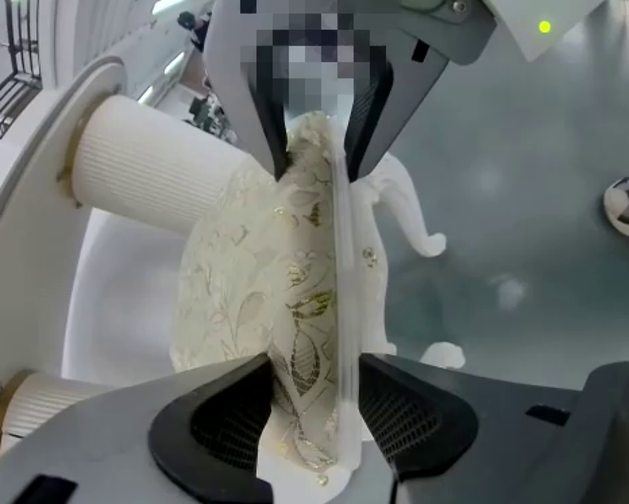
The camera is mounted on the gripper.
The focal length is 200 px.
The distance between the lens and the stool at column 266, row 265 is 11cm.
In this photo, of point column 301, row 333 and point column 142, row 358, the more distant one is point column 142, row 358.
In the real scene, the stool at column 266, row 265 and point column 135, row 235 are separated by 82cm, point to point.
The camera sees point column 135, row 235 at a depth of 61cm.
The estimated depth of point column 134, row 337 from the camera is 55cm.
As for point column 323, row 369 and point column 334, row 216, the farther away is point column 334, row 216.
